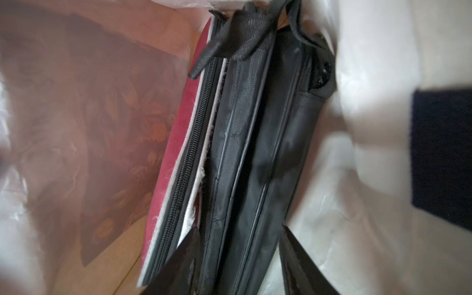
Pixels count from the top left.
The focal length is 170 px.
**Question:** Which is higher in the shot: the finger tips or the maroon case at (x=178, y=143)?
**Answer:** The maroon case at (x=178, y=143) is higher in the shot.

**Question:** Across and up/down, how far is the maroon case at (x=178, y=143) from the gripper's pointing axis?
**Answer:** It's 5.1 centimeters left and 2.5 centimeters up in the gripper's frame.

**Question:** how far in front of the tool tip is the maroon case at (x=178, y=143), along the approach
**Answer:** 6.4 centimeters from the fingertips.

